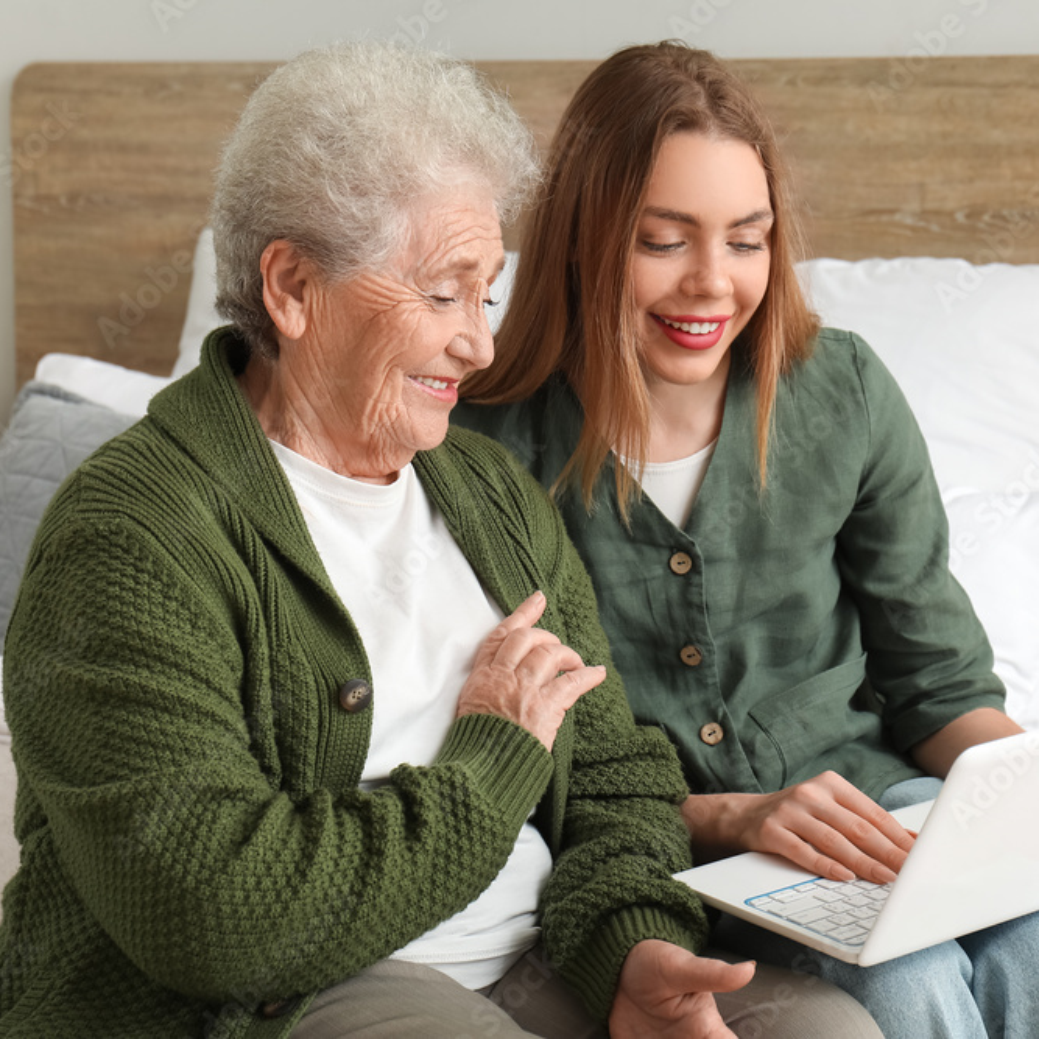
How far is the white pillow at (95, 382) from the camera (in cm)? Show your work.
Endpoints: (36, 365), (154, 395)
True size: about 19.8 cm
Size in pixels = sqrt((154 - 36)^2 + (395 - 365)^2) = 122 px
Focal length: about 1430 px
Depth = focal length * true size / size in pixels = 1430 * 19.8 / 122 = 232.1 cm
